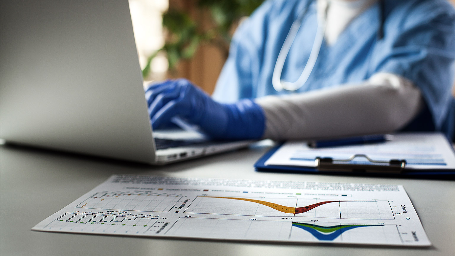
- Which of these two is the bigger thing: the printed chart paper at column 245, row 210, the metal clipboard clip? Reply in plain English.
- The printed chart paper is physically larger.
